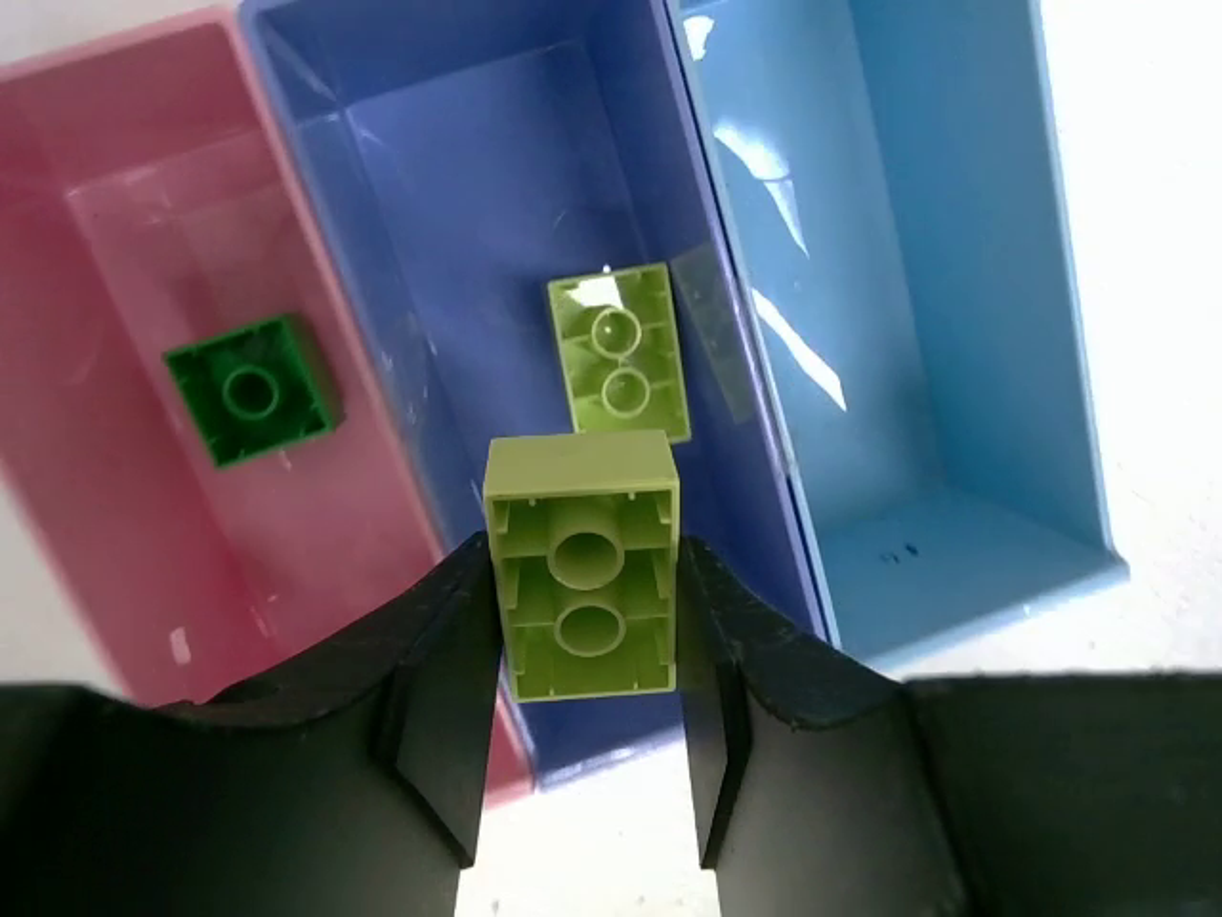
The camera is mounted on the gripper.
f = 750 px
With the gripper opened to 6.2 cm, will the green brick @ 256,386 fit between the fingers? Yes
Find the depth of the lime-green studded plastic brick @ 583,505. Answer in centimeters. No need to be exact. Around 13 cm
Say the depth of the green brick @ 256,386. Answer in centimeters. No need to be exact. Around 20 cm
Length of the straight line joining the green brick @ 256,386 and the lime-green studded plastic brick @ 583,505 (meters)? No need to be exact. Around 0.12 m
